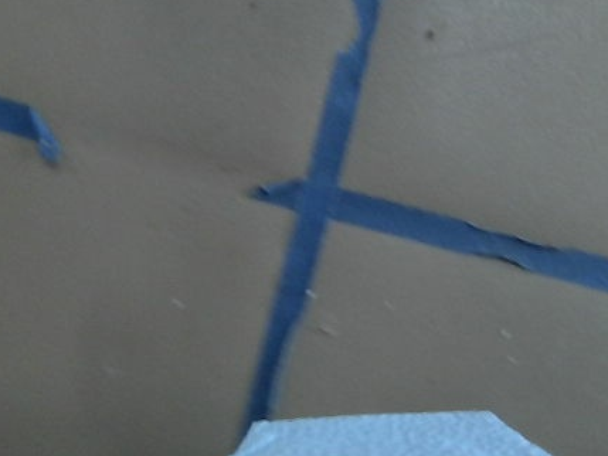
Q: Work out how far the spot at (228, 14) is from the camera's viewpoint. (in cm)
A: The camera is 22cm from the spot at (228, 14).
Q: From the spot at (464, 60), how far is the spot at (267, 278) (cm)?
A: Roughly 10cm.
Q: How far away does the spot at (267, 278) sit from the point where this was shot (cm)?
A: The camera is 21cm from the spot at (267, 278).
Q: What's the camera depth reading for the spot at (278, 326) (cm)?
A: Around 21cm.
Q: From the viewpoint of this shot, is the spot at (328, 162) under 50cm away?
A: yes
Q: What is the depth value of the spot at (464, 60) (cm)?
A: 21cm from the camera.
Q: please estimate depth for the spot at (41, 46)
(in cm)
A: Looks like 23cm.
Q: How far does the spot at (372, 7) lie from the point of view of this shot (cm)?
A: 22cm or so.
